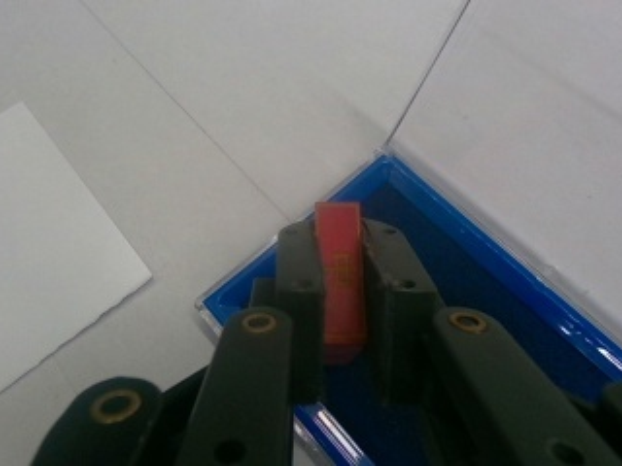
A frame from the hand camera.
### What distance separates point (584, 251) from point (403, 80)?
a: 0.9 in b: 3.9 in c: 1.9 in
b

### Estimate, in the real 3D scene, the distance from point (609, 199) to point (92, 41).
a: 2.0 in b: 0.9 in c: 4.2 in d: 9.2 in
d

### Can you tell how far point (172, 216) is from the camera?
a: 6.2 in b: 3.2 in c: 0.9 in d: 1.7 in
a

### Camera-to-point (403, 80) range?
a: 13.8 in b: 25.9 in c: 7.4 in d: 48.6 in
c

